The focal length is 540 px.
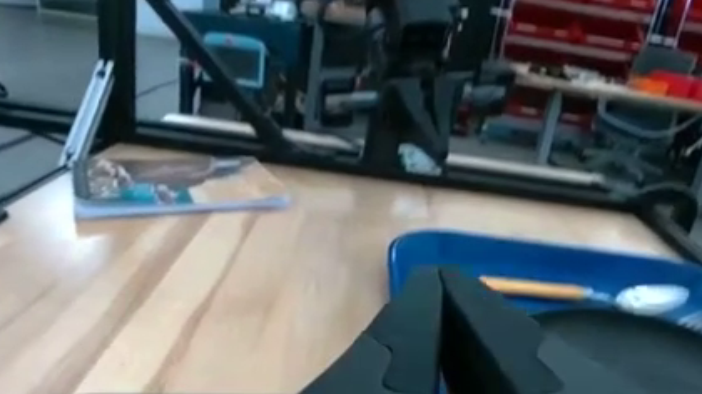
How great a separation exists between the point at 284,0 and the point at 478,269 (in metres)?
2.408

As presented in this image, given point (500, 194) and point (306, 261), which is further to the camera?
point (500, 194)

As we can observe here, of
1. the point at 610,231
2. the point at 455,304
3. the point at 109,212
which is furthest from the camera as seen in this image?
the point at 610,231

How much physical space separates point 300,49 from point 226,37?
0.341 m

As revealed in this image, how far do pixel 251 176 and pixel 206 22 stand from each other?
2.024m

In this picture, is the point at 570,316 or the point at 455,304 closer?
the point at 455,304

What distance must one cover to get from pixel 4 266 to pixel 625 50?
4.123 metres

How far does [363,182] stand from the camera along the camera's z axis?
69.6 centimetres

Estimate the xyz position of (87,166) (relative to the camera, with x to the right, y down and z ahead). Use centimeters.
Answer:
(-28.5, -3.4, 60.2)

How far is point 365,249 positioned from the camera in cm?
52.0

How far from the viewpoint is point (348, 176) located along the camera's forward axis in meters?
0.708

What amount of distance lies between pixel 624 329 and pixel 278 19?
93.43 inches

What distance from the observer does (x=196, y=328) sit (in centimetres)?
37.6

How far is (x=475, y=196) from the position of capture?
705 mm

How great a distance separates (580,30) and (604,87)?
3.276 ft

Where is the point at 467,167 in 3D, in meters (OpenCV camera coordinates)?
(0.165, -0.041, 0.755)

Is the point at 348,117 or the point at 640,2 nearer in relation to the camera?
the point at 348,117

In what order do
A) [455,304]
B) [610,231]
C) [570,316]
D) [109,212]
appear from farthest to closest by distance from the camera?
[610,231] > [109,212] > [570,316] > [455,304]

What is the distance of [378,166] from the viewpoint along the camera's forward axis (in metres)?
0.715

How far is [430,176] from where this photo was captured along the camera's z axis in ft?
2.331

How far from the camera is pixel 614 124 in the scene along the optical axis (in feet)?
11.142

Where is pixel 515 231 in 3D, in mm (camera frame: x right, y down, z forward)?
(189, 39, 610)

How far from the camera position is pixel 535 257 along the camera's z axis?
1.725 ft
